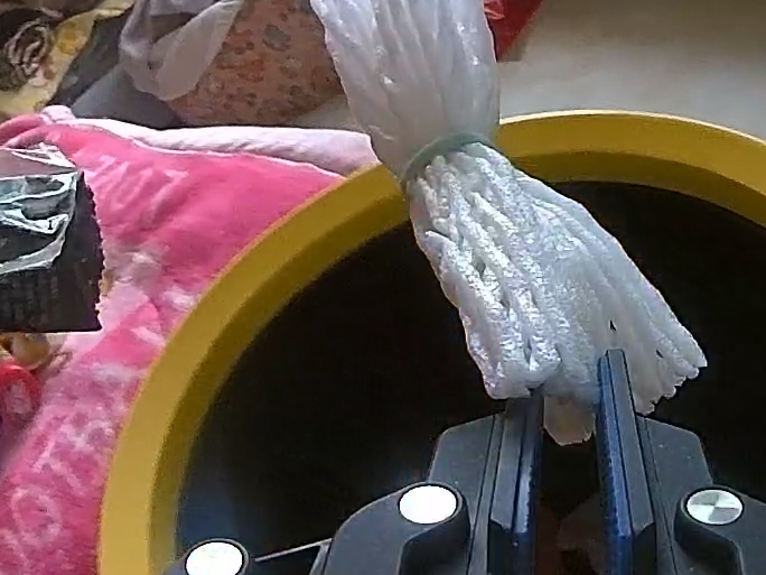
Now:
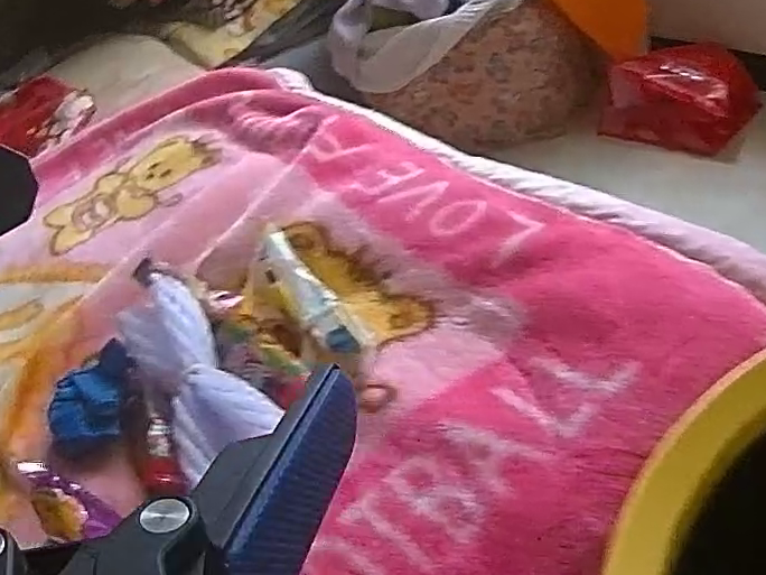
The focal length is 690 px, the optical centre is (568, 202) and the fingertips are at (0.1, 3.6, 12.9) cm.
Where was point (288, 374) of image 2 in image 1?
out of view
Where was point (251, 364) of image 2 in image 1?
out of view
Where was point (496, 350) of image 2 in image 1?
[145, 295]
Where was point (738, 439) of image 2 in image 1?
[254, 311]
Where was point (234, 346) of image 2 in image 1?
out of view
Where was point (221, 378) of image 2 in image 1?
out of view
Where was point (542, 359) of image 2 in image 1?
[170, 291]
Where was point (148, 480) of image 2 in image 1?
out of view
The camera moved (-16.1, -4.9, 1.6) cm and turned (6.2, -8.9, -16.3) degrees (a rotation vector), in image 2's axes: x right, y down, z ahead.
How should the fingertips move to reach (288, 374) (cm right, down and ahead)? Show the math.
Match in image 1: out of view, so can't triangulate
Depth by eye ≈ 30.6 cm
Right of the camera ≈ -13.5 cm
Down from the camera ≈ 8.3 cm
Offset = (right, down, depth) - fingertips = (-13.5, 8.3, 30.6) - (0.1, 3.6, 12.9) = (-13.6, 4.7, 17.7) cm
Between the fingers? no
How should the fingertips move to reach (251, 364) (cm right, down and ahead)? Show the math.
Match in image 1: out of view, so can't triangulate
Depth by eye ≈ 31.5 cm
Right of the camera ≈ -16.0 cm
Down from the camera ≈ 8.2 cm
Offset = (right, down, depth) - fingertips = (-16.0, 8.2, 31.5) - (0.1, 3.6, 12.9) = (-16.1, 4.6, 18.6) cm
Between the fingers? no
